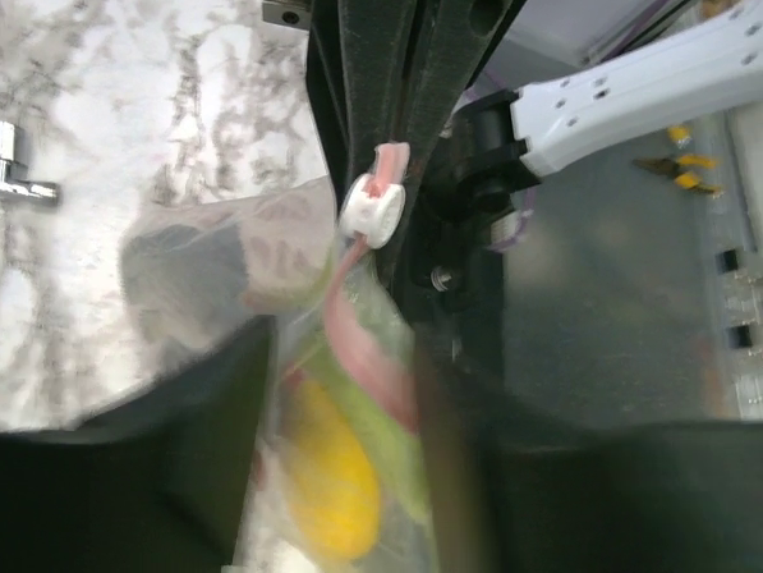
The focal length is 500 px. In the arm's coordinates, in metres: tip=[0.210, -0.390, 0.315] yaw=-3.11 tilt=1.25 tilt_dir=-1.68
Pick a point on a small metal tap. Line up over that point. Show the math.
Small metal tap: pixel (4, 141)
Where the gripper would land: (216, 410)
Error right in the image ≈ -0.178 m
Error up in the image ≈ 0.187 m
Image right, in the arm's axes = (cos(yaw), sin(yaw)) = (cos(-3.11), sin(-3.11)) = (-1.000, -0.032)
Image up, in the arm's axes = (-sin(yaw), cos(yaw)) = (0.032, -1.000)
Move = error right × image right + error up × image up = -0.178 × (-1.000, -0.032) + 0.187 × (0.032, -1.000) = (0.184, -0.181) m
Target = tip + move = (0.210, -0.390) + (0.184, -0.181) = (0.394, -0.571) m
Distance to move = √(0.184² + (-0.181)²) = 0.258 m
Already lined up (within 0.02 m)? 0.258 ≥ 0.02, so no
